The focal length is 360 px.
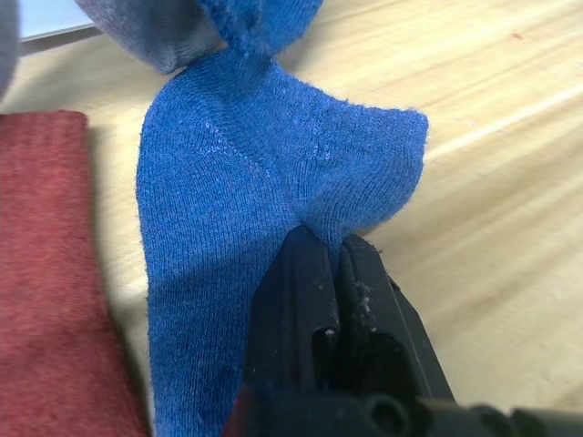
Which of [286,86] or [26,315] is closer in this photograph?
[26,315]

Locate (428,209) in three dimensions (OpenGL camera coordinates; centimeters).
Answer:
(4.9, 0.3, -12.6)

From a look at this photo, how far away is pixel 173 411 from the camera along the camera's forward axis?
7.7cm

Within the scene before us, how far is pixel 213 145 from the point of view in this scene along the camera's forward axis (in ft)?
0.365

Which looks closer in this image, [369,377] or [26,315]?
[369,377]

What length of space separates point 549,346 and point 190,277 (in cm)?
10.6

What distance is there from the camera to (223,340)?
85mm

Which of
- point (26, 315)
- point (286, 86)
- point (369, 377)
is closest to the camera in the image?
point (369, 377)

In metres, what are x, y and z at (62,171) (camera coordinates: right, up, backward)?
(-0.072, 0.014, -0.113)

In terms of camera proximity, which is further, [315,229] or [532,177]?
[532,177]

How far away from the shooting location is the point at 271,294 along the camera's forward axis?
0.237ft

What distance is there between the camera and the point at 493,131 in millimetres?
141

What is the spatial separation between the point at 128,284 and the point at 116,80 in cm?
8.8

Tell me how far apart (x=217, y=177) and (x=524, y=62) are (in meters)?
0.146

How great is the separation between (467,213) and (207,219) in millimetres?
89

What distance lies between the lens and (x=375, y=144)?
0.326ft

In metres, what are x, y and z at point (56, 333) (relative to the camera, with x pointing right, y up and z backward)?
(-0.057, -0.029, -0.088)

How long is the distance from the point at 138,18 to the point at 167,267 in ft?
0.254

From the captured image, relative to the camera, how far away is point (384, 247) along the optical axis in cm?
11.9

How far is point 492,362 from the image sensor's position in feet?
0.340

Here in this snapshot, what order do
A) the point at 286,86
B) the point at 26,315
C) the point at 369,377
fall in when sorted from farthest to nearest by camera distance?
the point at 286,86 → the point at 26,315 → the point at 369,377

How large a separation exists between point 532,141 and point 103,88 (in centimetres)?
17.2

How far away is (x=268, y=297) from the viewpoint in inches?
2.85
